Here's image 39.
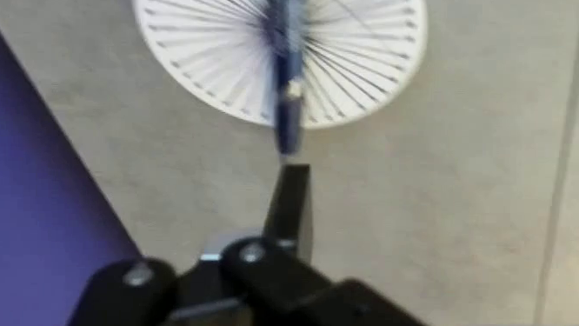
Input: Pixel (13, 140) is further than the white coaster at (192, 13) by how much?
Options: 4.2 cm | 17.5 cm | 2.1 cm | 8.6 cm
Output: 8.6 cm
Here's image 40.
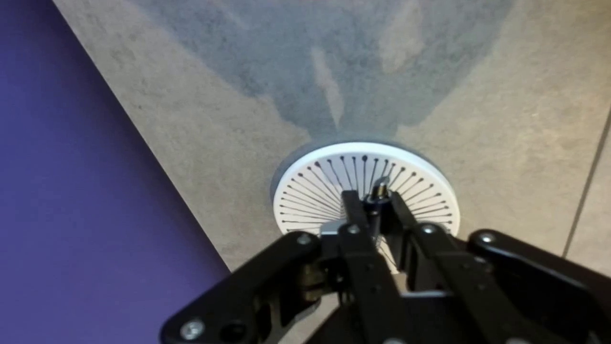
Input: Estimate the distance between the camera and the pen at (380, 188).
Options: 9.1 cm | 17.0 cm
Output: 17.0 cm
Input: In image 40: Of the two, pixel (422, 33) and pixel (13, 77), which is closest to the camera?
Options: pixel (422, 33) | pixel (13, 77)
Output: pixel (422, 33)
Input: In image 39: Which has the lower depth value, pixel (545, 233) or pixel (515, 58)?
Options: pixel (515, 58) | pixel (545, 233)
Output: pixel (515, 58)
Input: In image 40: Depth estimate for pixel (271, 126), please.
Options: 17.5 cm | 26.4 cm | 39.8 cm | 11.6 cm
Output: 17.5 cm
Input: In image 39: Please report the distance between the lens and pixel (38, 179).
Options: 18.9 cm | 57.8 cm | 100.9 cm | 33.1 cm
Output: 33.1 cm
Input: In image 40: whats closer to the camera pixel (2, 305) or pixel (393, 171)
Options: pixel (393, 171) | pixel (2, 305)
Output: pixel (393, 171)
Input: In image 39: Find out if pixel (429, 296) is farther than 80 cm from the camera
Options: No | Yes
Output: No
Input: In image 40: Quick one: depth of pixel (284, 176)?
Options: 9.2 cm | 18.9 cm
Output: 18.9 cm
